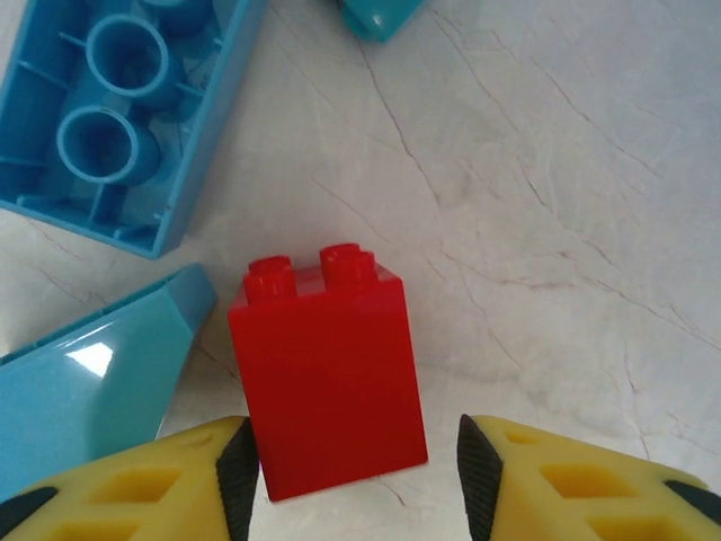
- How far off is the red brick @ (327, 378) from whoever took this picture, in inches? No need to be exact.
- Depth: 3 inches.
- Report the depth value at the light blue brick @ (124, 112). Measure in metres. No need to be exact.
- 0.08 metres from the camera.
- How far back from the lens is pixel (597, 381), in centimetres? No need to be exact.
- Roughly 13 centimetres from the viewpoint.
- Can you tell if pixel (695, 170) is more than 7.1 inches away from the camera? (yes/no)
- No
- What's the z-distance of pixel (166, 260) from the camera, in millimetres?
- Estimated at 102 millimetres.
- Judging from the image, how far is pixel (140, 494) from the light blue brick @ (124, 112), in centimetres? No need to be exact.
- About 7 centimetres, straight-line.
